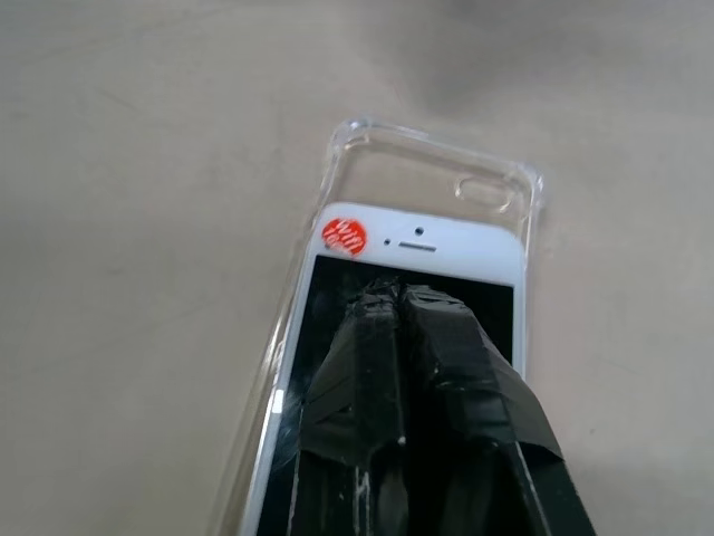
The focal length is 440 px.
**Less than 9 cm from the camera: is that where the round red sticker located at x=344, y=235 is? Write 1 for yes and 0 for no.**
0

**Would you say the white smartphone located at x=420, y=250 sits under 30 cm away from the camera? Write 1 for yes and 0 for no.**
1

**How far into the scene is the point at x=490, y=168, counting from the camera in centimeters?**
about 13.7 cm

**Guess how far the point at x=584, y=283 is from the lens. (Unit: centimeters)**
about 12.6 cm

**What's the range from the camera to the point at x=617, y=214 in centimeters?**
about 13.2 cm

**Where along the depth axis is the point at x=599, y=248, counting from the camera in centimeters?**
about 12.9 cm

